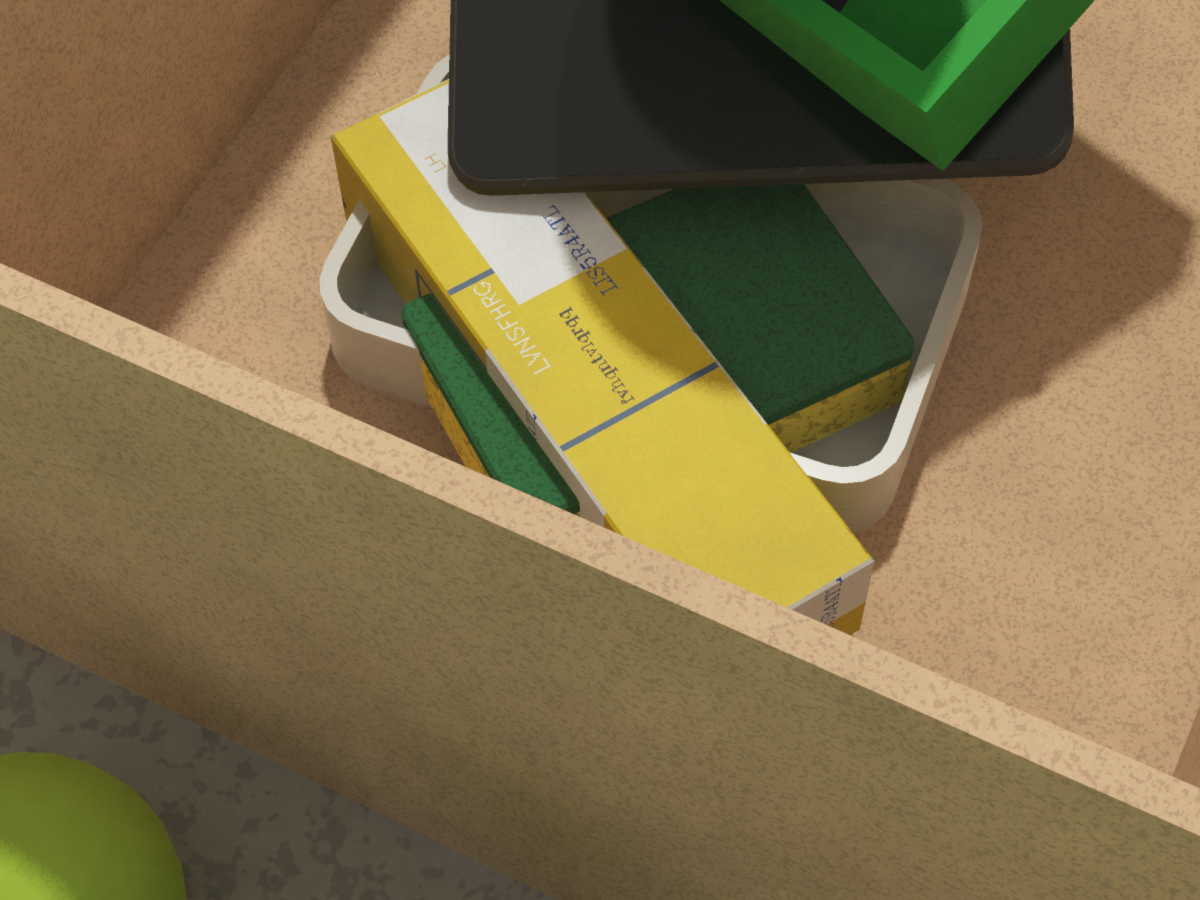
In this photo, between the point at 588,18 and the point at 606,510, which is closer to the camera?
the point at 606,510

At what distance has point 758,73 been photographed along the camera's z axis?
1.682 ft

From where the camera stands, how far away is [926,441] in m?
0.53

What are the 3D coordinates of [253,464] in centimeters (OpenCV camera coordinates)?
(-5.8, 0.2, 35.9)

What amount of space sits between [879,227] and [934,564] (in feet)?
0.32

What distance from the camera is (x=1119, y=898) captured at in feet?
1.10

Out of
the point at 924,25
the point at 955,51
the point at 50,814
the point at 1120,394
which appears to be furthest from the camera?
the point at 1120,394

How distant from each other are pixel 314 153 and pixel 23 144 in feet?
0.35

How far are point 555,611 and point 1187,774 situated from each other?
0.16 meters

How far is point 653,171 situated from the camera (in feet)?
1.68

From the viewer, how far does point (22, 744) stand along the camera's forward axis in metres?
0.50

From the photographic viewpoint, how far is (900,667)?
1.050 ft

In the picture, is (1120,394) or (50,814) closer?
(50,814)

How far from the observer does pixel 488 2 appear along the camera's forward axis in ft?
1.73

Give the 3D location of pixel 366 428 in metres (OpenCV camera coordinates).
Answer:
(-0.037, -0.003, 0.342)

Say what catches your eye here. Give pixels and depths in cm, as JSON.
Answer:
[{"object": "box", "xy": [601, 368], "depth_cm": 49.9}]

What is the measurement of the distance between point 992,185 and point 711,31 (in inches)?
3.95

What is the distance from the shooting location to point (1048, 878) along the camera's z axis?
0.34 metres
